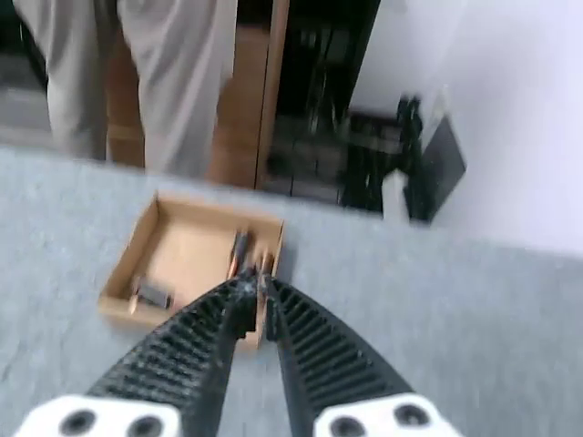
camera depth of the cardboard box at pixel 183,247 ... 0.46 meters
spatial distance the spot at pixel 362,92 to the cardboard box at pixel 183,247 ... 1.28 meters
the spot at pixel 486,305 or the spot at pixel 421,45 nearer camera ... The spot at pixel 486,305
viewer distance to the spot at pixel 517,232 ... 0.81 meters
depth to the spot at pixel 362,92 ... 1.57 meters
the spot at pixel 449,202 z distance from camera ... 1.16 meters
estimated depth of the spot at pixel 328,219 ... 0.50 meters
